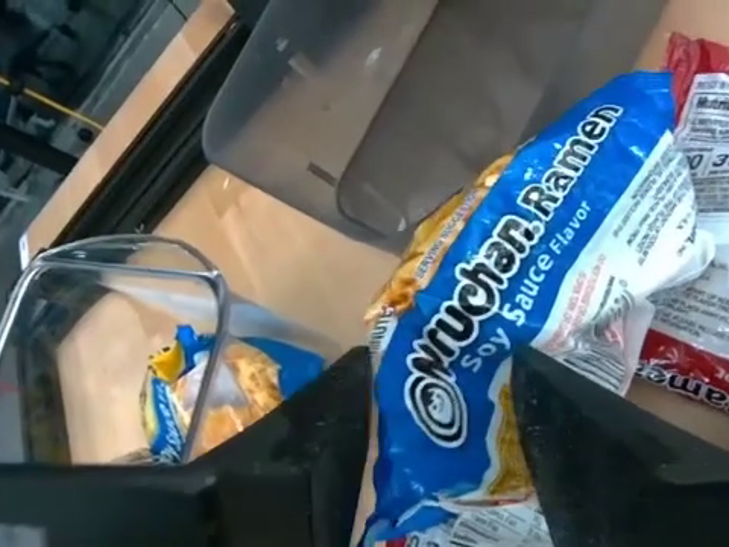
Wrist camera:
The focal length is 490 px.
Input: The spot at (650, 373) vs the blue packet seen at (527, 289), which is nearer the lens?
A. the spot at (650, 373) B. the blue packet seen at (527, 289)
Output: B
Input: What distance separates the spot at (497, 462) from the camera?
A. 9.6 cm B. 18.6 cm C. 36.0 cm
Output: A
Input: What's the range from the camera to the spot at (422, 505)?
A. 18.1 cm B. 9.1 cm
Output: B
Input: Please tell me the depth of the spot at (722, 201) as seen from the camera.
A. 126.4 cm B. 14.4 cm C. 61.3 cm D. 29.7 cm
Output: B
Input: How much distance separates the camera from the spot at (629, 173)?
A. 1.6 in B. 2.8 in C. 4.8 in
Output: C
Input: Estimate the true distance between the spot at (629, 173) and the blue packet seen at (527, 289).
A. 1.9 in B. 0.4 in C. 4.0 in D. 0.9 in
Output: A
